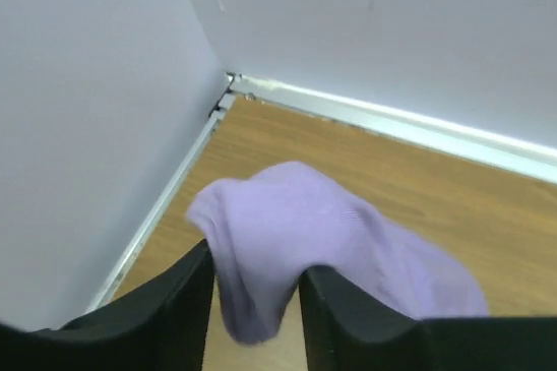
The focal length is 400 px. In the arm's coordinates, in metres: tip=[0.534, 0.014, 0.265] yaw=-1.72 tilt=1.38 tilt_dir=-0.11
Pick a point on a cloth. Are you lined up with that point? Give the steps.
Cloth: pixel (281, 222)
Going straight down, the gripper lands at: (254, 249)
Gap right in the image ≈ 0.012 m
Gap up in the image ≈ 0.005 m
Image right, in the arm's axes = (cos(yaw), sin(yaw)) = (cos(-1.72), sin(-1.72)) = (-0.149, -0.989)
Image up, in the arm's axes = (-sin(yaw), cos(yaw)) = (0.989, -0.149)
Move = gap right × image right + gap up × image up = 0.012 × (-0.149, -0.989) + 0.005 × (0.989, -0.149) = (0.003, -0.013) m
New position = tip + move = (0.534, 0.014) + (0.003, -0.013) = (0.537, 0.001) m
Distance to move = √(0.003² + (-0.013)²) = 0.013 m
Lined up (within 0.02 m)? 0.013 < 0.02, so yes
